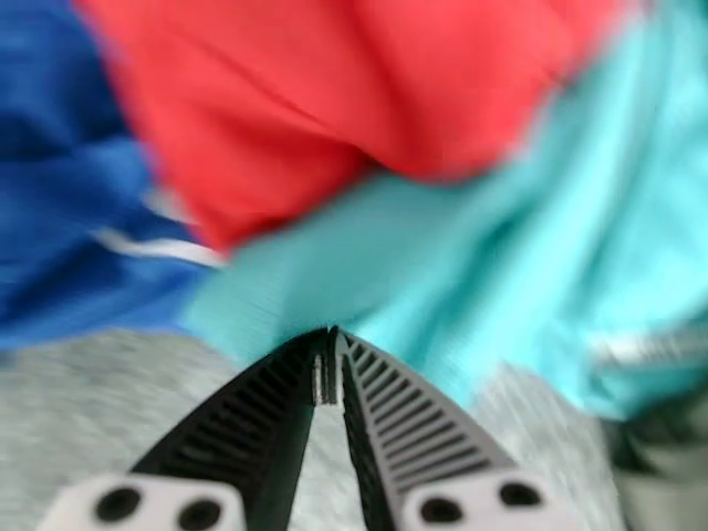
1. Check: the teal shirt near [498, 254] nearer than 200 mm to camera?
yes
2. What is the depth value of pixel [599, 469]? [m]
About 0.173 m.
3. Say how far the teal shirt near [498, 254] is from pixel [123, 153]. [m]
Roughly 0.095 m in a straight line.
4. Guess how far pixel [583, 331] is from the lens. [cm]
About 16.3 cm from the camera.
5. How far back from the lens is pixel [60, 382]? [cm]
Somewhere near 14.6 cm.
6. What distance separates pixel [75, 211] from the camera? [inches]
It's 4.6 in away.
